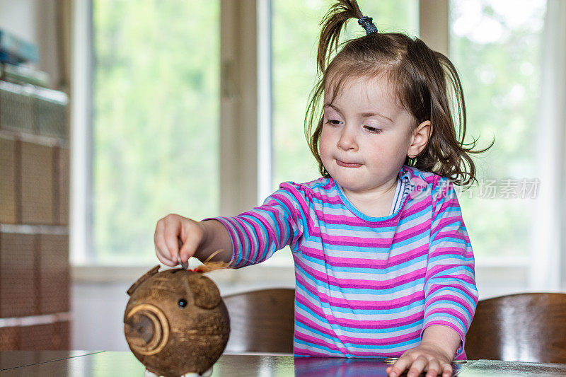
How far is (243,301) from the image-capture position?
1279 mm

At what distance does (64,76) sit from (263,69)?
2.93 ft

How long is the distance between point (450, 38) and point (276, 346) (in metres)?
1.68

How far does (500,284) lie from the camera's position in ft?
8.15

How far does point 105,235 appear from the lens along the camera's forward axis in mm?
3053

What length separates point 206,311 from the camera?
2.05 ft

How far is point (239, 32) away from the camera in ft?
9.21

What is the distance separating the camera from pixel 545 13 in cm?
238

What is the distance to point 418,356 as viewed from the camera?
0.73 metres

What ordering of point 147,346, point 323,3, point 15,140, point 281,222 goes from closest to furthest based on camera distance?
1. point 147,346
2. point 281,222
3. point 15,140
4. point 323,3

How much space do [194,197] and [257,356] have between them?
206cm

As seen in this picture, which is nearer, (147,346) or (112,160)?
(147,346)

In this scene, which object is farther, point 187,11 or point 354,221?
point 187,11

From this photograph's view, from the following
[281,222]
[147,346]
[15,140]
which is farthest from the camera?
[15,140]

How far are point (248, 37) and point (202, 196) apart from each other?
714 mm

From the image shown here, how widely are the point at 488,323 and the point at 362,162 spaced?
1.24 feet

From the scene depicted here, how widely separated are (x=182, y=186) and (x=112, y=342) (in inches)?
29.9

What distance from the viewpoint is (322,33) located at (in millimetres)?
1265

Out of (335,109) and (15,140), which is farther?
(15,140)

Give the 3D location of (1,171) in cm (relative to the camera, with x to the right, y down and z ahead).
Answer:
(-95, -6, 223)

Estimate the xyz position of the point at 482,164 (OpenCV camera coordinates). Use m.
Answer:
(0.65, -0.08, 2.13)

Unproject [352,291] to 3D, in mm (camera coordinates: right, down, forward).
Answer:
(114, 168, 1079)

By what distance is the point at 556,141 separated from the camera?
2350 mm
